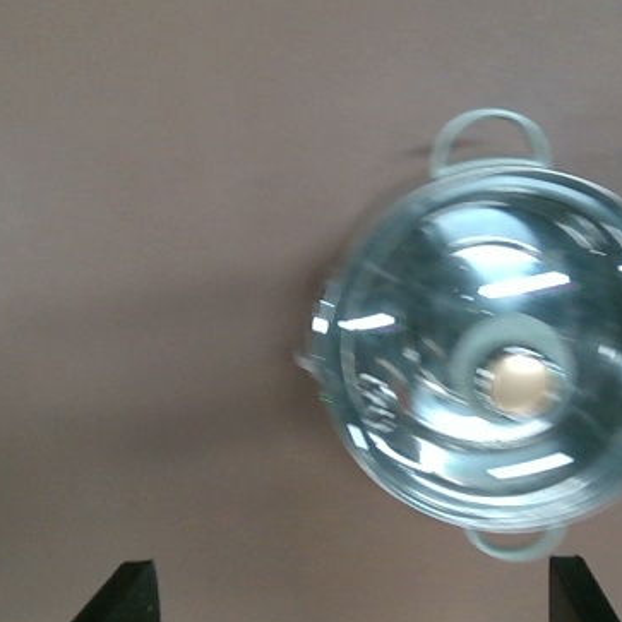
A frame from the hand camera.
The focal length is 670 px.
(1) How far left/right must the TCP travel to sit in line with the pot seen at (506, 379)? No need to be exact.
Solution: Right 0.08 m.
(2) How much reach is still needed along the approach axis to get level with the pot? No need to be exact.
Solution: Approximately 0.22 m.
